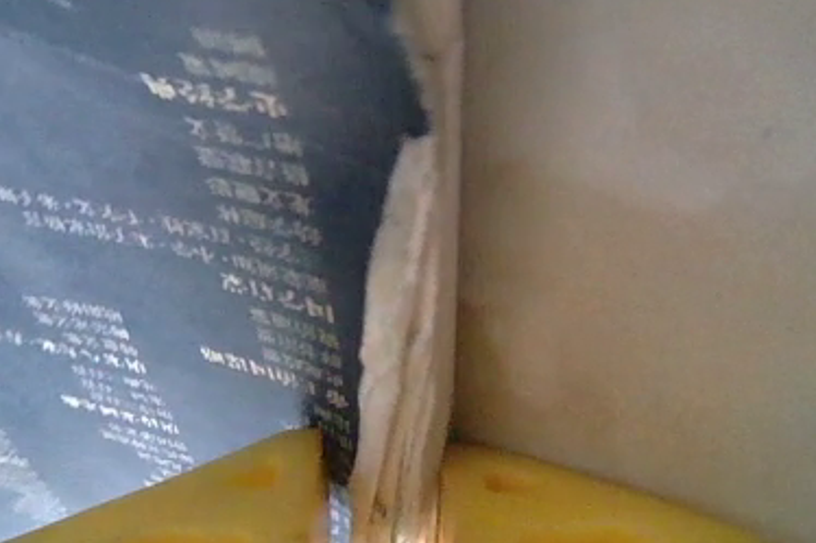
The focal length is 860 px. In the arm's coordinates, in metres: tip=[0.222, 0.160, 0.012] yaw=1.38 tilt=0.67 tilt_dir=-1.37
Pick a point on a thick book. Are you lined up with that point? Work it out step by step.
Thick book: at (73, 31)
Going straight down, the gripper lands at: (381, 475)
Offset right in the picture: about -0.022 m
Offset up in the picture: about 0.053 m
Picture right, in the arm's axes = (cos(yaw), sin(yaw)) = (cos(1.38), sin(1.38)) = (0.190, 0.982)
Picture up, in the arm's axes = (-sin(yaw), cos(yaw)) = (-0.982, 0.190)
Move = offset right * picture right + offset up * picture up = -0.022 * (0.190, 0.982) + 0.053 * (-0.982, 0.190) = (-0.056, -0.012) m
Target = tip + move = (0.222, 0.160) + (-0.056, -0.012) = (0.166, 0.148) m
Length of the move = sqrt((-0.056)^2 + (-0.012)^2) = 0.057 m
Lined up (within 0.02 m)? 0.057 >= 0.02, so no
